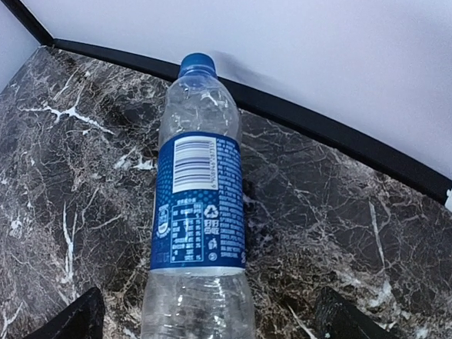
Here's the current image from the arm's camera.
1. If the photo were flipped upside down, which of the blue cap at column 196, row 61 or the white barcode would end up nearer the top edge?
The white barcode
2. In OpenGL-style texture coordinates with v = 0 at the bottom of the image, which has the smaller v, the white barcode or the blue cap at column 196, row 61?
The white barcode
